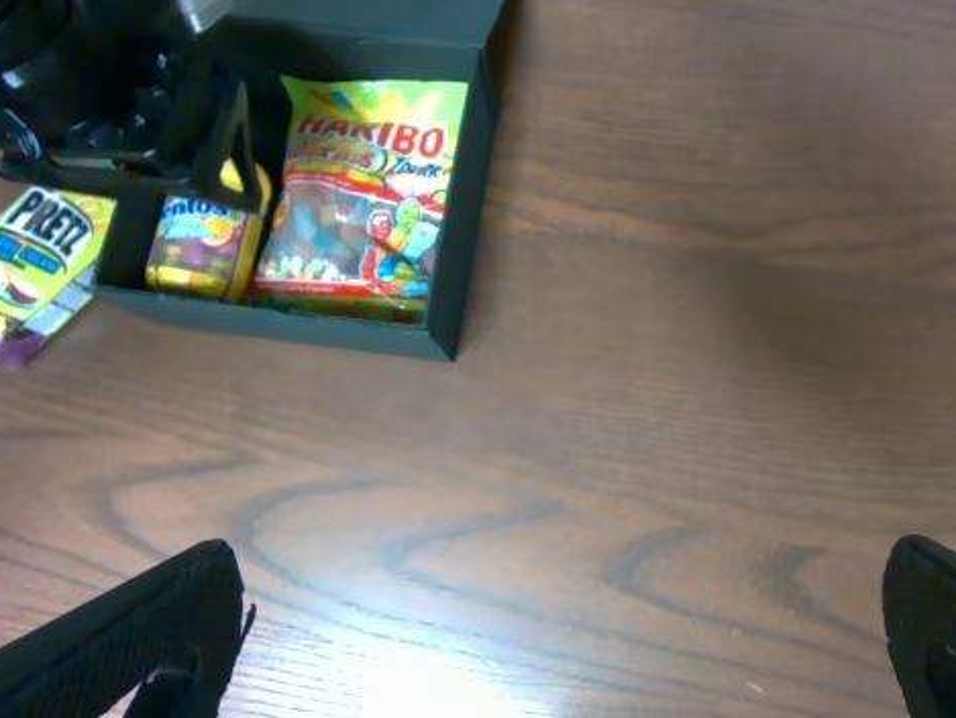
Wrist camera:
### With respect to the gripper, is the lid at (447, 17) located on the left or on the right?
left

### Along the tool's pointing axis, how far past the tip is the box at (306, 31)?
about 37.4 centimeters

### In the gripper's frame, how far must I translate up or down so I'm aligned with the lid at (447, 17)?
8.8 centimeters up

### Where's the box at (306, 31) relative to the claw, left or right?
left

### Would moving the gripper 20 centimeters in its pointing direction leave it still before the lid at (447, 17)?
yes

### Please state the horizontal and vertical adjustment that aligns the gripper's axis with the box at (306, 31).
15.3 centimeters to the left, 8.0 centimeters up

